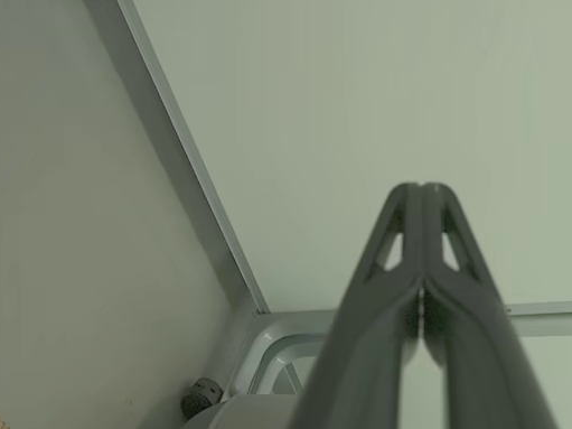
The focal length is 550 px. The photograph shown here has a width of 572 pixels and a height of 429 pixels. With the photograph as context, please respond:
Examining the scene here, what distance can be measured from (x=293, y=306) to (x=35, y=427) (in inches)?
16.98

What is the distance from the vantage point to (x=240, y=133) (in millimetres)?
776

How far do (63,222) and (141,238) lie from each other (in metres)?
0.140

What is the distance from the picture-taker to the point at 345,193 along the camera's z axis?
0.791 metres

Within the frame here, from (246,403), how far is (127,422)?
154mm

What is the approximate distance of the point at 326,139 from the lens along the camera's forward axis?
2.433 ft

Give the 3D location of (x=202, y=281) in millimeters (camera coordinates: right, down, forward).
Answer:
(-131, 109, 962)

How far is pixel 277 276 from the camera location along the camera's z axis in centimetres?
94.0

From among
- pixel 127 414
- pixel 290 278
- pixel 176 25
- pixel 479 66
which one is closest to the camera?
pixel 479 66

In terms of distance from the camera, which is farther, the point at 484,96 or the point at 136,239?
the point at 136,239

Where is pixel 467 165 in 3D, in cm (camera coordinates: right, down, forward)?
(24.3, -6.6, 70.5)

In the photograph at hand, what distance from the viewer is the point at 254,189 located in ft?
2.734

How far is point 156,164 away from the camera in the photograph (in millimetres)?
863

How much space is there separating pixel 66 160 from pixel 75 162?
0.045ft

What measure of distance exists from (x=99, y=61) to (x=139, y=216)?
8.47 inches

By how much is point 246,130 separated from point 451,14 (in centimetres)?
31.9

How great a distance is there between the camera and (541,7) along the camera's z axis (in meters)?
0.547

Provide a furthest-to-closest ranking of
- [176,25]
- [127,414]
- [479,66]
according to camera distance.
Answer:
[127,414] → [176,25] → [479,66]

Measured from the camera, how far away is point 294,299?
96.6 cm

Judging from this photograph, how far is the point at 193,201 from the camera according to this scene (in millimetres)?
946

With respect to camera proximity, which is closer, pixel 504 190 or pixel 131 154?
pixel 504 190

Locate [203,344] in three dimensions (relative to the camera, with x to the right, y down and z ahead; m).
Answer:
(-0.127, 0.209, 0.956)

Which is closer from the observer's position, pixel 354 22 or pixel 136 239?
pixel 354 22
